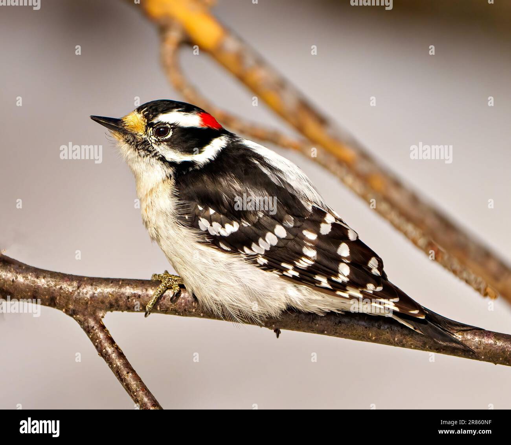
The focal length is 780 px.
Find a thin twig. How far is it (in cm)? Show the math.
Position in the image: (115, 359)
Opposite edges: (71, 309), (152, 408)
Apparent span = sqrt((152 - 71)^2 + (408 - 309)^2) = 128 px
True span ≈ 4.3 cm
Distance from the camera = focal length * true span / apparent span = 780 * 4.3 / 128 = 26.2 cm
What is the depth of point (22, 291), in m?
0.28
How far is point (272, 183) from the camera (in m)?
0.28
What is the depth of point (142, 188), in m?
0.30
